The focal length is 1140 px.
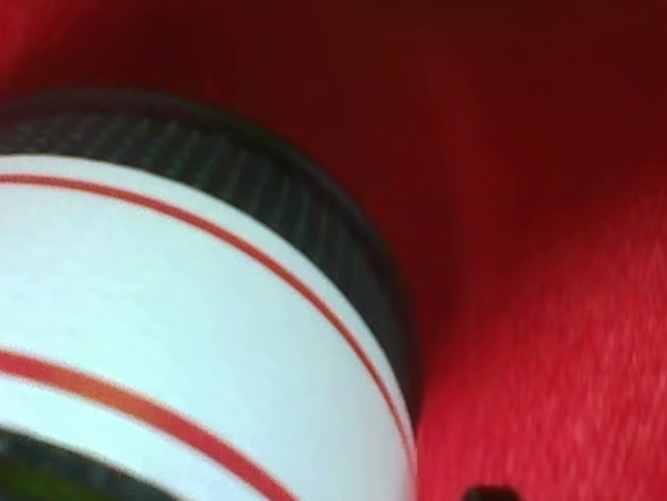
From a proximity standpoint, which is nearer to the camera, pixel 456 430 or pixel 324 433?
pixel 324 433

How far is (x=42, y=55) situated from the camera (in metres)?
0.175

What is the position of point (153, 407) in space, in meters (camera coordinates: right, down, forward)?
(-0.014, 0.013, 0.092)

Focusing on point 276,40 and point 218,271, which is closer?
point 218,271

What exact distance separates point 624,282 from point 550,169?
2.2 centimetres

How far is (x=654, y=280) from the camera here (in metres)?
0.183

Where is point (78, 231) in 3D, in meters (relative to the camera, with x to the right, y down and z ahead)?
(-0.024, -0.002, 0.109)

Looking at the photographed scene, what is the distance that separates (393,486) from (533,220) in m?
0.077

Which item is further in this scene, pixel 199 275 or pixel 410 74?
pixel 410 74

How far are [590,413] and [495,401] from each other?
0.63 inches

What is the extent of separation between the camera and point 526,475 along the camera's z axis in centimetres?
19.0

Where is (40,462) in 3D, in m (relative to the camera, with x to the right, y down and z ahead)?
(-0.021, 0.015, 0.082)

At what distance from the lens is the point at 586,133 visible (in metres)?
0.177

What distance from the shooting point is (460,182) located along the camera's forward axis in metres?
0.179

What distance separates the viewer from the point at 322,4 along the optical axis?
173mm

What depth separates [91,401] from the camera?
0.089 metres

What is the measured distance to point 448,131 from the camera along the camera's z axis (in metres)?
0.177

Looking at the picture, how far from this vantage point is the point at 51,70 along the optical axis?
0.175 metres
